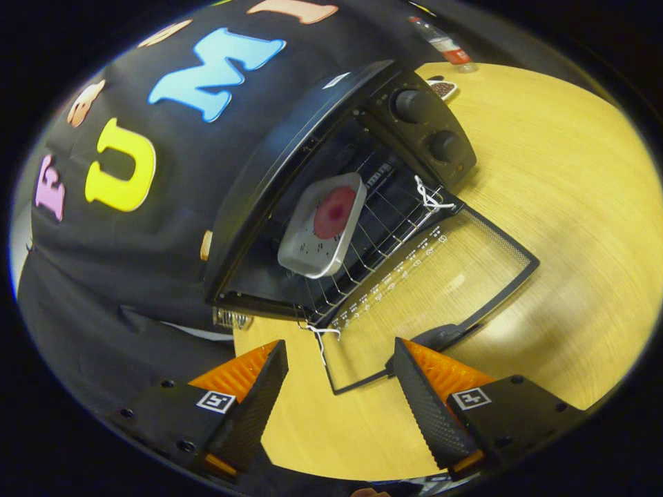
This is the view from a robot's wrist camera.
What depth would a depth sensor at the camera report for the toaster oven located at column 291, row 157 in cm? The estimated depth of the toaster oven located at column 291, row 157 from the camera is 16.0 centimetres.
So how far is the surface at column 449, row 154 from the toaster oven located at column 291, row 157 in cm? The distance from the surface at column 449, row 154 to the toaster oven located at column 291, row 157 is 14.6 centimetres.
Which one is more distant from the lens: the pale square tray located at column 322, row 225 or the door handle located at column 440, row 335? Out of the pale square tray located at column 322, row 225 and the door handle located at column 440, row 335, the one further from the camera is the pale square tray.
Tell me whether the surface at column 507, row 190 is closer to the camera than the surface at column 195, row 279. Yes
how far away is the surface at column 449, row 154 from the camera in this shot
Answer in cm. The range from the camera to the surface at column 449, row 154 is 17.4 centimetres.
